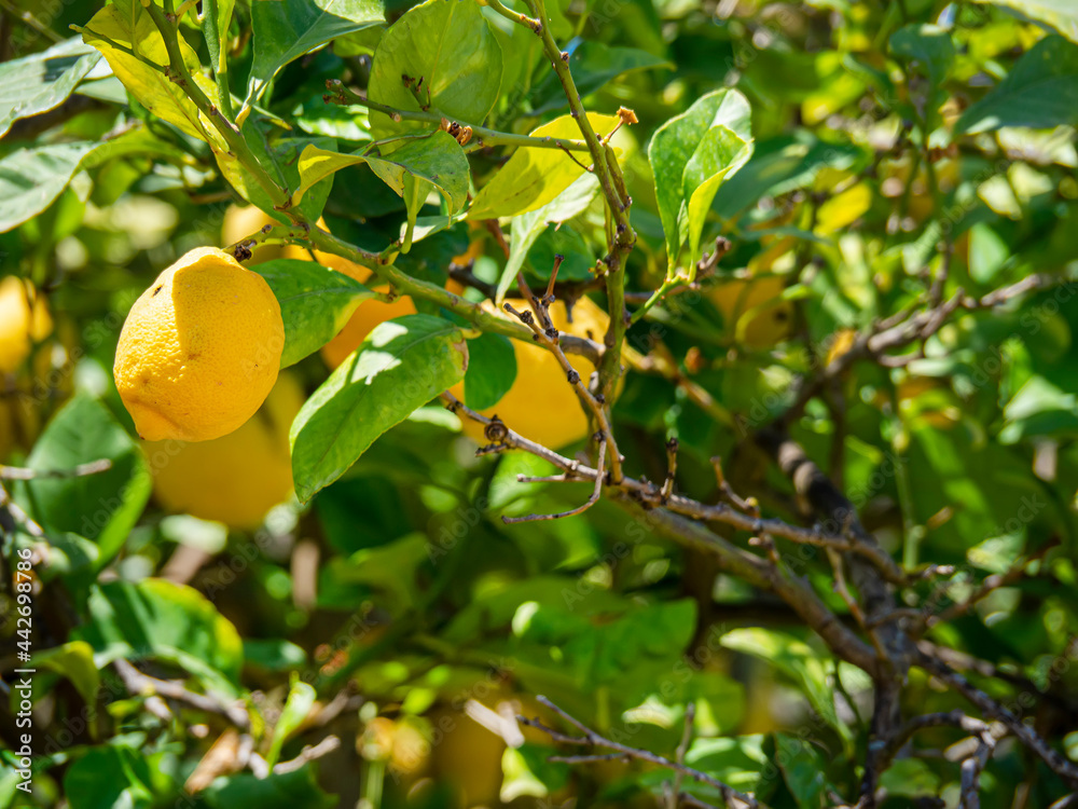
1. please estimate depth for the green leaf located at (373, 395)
~0.558 m
